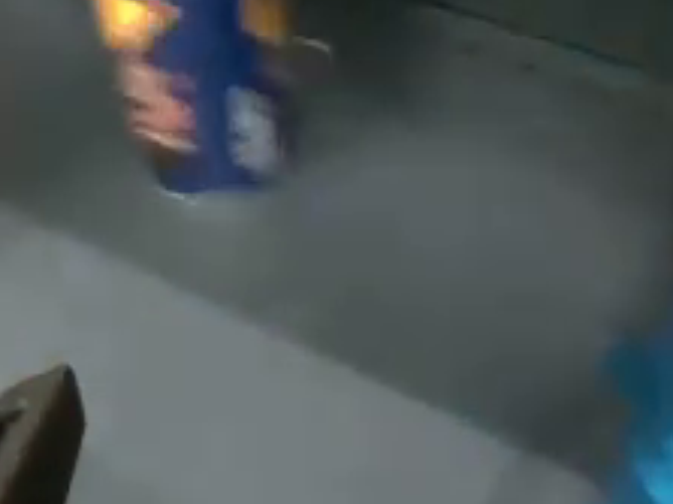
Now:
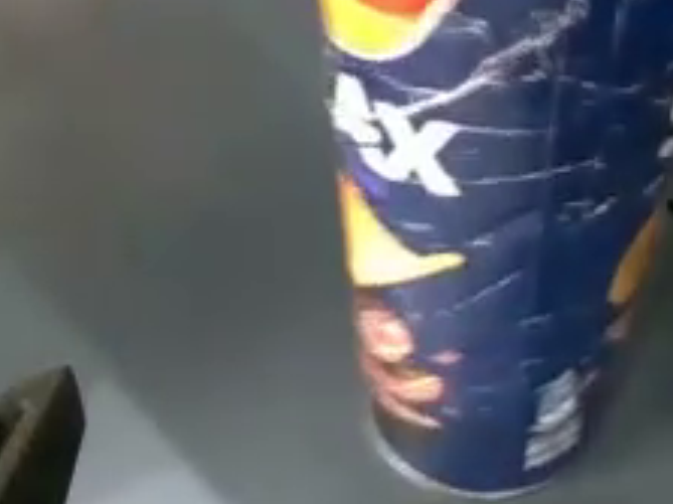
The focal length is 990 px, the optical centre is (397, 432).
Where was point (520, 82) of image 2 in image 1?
out of view
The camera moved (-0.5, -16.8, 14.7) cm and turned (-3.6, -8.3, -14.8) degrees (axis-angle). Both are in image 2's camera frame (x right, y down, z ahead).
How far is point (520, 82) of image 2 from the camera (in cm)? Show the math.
Match in image 1: out of view, so can't triangulate
Depth ~ 15.1 cm
